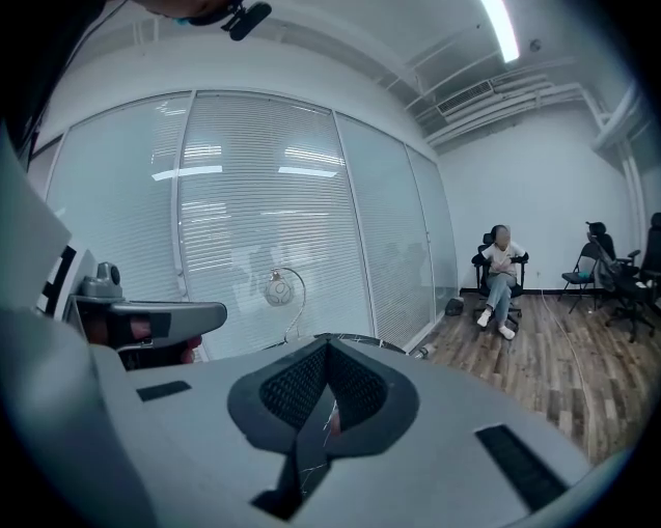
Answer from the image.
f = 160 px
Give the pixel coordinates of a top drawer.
I can't answer that: there isn't a top drawer in the photo.

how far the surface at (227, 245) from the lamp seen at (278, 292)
0.366 meters

